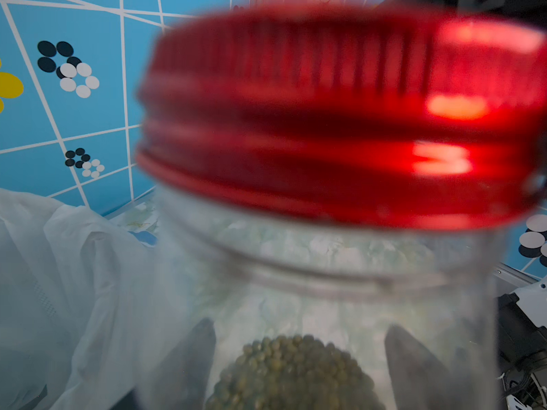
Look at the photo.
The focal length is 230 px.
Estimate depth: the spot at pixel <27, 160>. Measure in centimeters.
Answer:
42.3 cm
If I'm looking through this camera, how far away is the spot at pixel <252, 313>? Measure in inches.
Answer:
8.9 in
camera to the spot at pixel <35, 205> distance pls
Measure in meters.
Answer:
0.189 m
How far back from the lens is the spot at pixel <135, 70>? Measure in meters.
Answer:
0.491 m
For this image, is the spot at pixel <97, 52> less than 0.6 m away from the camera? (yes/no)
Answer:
yes
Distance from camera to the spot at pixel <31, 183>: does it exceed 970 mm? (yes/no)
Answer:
no
